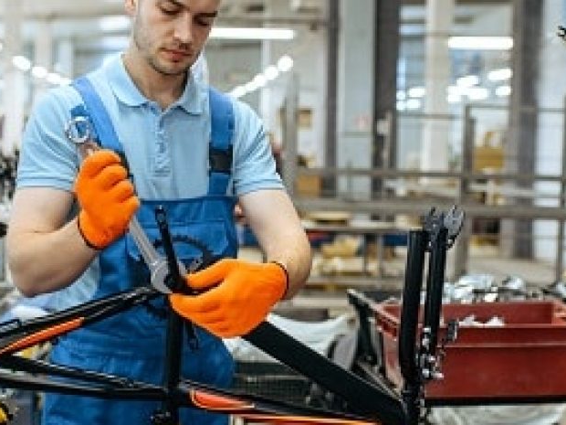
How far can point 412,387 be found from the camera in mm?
1385

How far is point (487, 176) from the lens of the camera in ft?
18.8

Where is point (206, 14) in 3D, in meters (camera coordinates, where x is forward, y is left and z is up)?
(1.32, 0.10, 0.27)

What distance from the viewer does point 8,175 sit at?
4.09 meters

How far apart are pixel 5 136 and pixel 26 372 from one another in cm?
1072

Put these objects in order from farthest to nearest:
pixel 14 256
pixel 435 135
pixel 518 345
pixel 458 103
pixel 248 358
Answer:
pixel 458 103, pixel 435 135, pixel 248 358, pixel 518 345, pixel 14 256

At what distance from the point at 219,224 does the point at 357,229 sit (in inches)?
195

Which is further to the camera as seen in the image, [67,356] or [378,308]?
[378,308]

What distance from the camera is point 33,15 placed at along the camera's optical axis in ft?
52.2

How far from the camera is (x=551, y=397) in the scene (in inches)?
107

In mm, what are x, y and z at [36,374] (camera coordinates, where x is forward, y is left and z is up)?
(1341, 336, -221)

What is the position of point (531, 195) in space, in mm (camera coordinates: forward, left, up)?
(6386, -1600, 112)

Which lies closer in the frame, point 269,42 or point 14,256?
point 14,256

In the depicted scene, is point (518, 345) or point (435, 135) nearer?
point (518, 345)

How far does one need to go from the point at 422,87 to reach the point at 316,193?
11.5 ft

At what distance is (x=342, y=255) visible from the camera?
7116 millimetres

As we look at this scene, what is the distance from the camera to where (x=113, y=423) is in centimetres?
140

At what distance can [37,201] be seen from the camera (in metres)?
1.27

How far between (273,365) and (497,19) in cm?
1291

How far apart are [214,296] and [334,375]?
0.32 meters

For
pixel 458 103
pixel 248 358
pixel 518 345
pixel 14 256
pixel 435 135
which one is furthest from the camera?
pixel 458 103

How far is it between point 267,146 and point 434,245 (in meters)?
0.35

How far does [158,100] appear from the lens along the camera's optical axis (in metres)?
1.42
